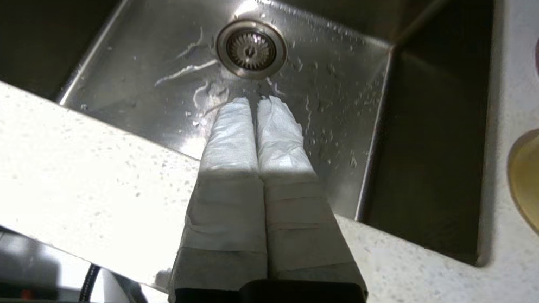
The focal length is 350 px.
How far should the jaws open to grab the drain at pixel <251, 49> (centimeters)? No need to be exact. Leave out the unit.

12

